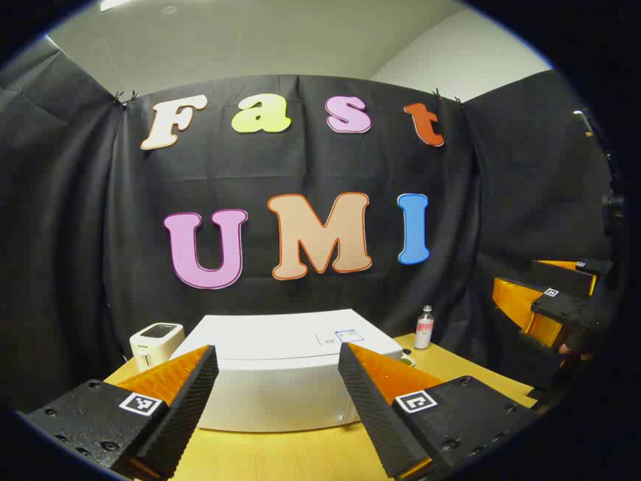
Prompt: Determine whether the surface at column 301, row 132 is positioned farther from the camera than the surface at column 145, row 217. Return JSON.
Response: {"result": true}

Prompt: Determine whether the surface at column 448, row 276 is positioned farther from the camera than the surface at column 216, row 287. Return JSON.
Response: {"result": true}

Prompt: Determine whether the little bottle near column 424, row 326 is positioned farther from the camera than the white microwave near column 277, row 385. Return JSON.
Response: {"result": true}

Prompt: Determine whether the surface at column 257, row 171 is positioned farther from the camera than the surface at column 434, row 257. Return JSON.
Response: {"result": false}

